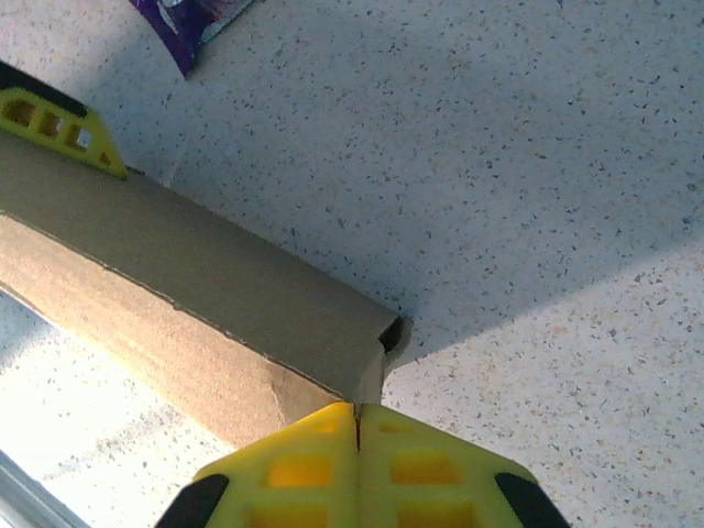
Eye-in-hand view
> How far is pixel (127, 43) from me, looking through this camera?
12.2 in.
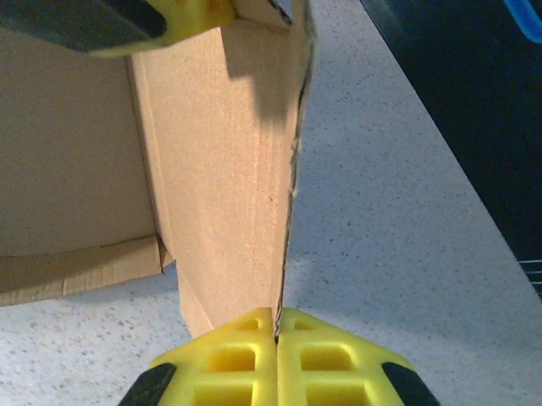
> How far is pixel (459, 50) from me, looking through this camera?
16.0 in.
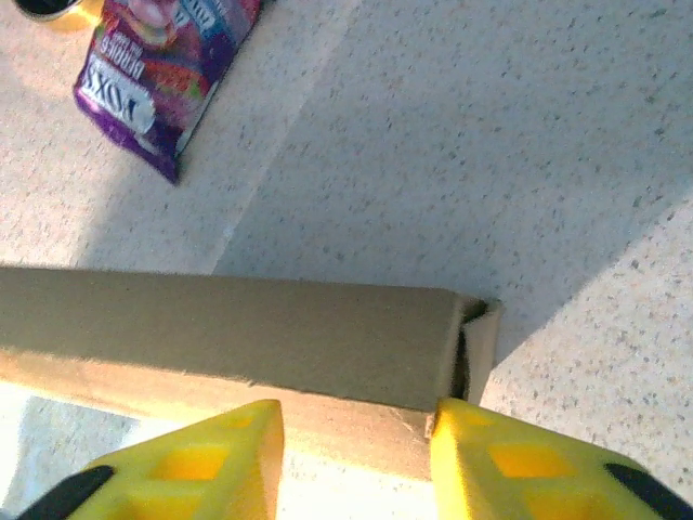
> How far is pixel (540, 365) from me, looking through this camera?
8.9 in.
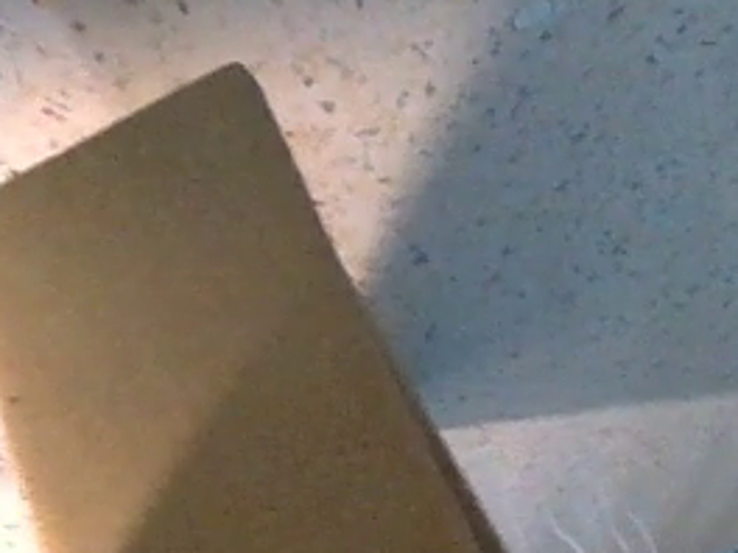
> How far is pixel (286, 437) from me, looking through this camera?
4.3 in.
